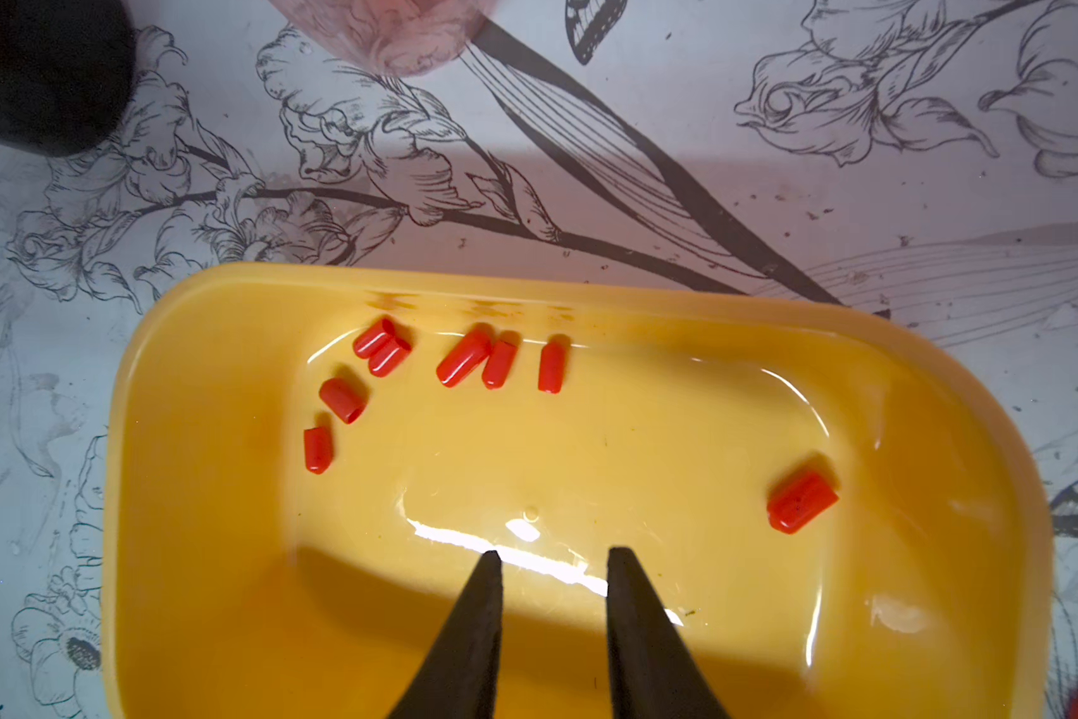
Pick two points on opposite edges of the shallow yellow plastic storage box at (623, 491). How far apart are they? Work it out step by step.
Real size ≈ 24.3 cm
Endpoints: (109, 491), (1041, 491)
Size in the image = 1041 − 109 = 932 px
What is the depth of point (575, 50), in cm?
16.9
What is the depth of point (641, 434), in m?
0.163
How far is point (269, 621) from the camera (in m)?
0.182
